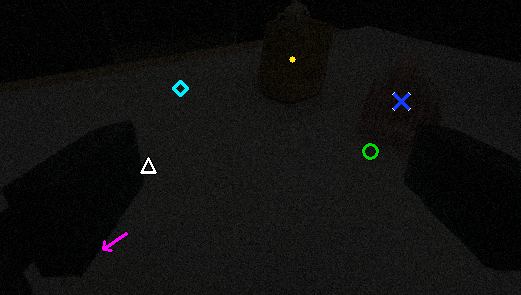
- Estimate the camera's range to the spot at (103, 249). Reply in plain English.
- Somewhere near 15.5 centimeters.
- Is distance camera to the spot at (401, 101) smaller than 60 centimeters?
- yes
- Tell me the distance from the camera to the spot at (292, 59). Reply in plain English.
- It's about 28.4 centimeters away.
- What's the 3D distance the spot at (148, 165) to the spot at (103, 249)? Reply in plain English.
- 7.6 centimeters
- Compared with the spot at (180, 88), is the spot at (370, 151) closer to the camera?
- yes
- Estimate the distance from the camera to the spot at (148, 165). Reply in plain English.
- 21.7 centimeters or so.
